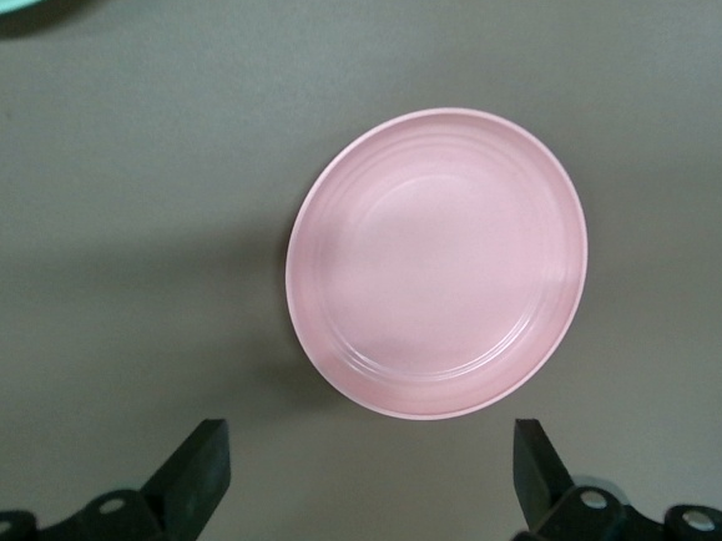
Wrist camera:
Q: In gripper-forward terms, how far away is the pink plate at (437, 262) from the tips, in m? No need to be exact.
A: Estimated 0.16 meters.
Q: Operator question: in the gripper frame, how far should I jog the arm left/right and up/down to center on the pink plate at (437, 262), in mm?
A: You'd move 32 millimeters right and 38 millimeters up.
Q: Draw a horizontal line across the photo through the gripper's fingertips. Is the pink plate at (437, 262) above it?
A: Yes.
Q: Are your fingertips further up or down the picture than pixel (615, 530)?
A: The fingertips are further up in the picture.
